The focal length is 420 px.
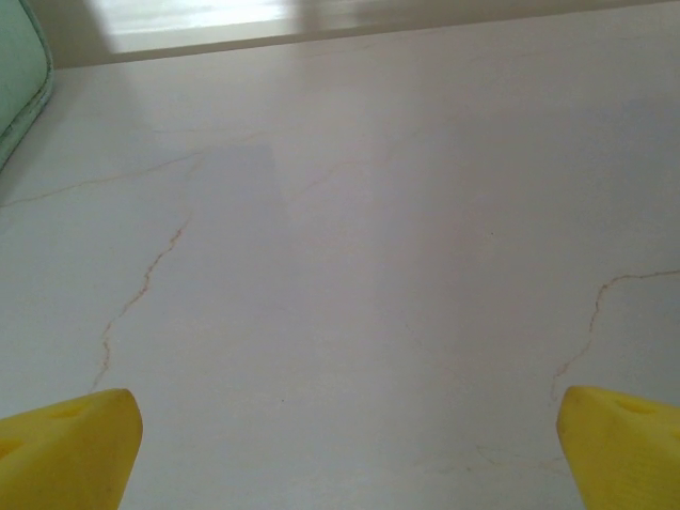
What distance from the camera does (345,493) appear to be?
13.9 cm

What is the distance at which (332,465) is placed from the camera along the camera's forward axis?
14.5 cm

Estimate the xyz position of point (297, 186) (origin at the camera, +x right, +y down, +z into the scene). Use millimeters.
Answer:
(-25, -39, 243)

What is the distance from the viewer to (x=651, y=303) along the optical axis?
0.179 m

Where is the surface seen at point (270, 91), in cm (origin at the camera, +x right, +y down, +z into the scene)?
(-5.3, -12.4, 31.9)

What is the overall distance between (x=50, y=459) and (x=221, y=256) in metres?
0.147

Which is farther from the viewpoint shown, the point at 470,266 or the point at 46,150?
the point at 46,150

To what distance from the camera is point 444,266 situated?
0.199 meters

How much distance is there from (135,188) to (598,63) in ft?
1.135

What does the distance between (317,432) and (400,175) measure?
15.0 cm

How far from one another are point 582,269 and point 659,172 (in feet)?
0.312

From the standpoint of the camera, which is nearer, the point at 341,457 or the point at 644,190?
the point at 341,457

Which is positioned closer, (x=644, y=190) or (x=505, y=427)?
(x=505, y=427)

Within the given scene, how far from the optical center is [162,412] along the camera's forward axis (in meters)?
0.161

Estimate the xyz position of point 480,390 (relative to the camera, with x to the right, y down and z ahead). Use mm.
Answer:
(53, 51, 159)

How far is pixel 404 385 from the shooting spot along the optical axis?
16.2cm

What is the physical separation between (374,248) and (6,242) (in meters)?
0.200

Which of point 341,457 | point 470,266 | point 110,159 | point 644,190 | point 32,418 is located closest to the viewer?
point 32,418

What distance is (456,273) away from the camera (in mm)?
196

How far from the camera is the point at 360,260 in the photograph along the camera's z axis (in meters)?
0.204

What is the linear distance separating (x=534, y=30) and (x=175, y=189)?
33.3cm

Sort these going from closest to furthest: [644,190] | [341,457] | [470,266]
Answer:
[341,457]
[470,266]
[644,190]

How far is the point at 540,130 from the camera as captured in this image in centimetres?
26.6
